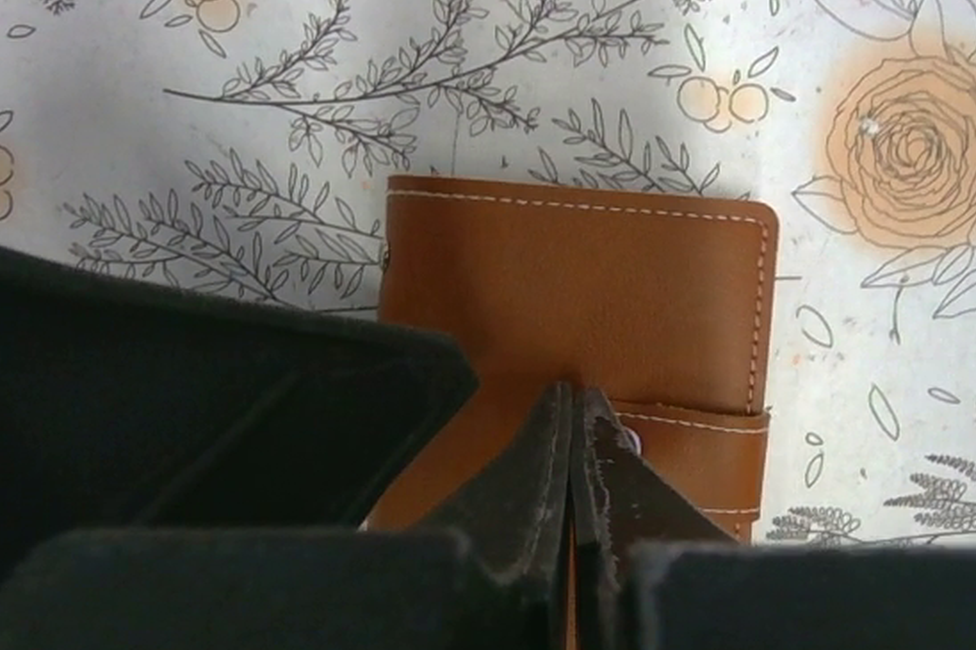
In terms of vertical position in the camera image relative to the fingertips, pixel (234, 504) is further down.
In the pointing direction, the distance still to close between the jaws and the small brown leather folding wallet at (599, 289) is 19 millimeters.
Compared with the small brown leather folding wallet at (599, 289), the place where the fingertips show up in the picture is lower.
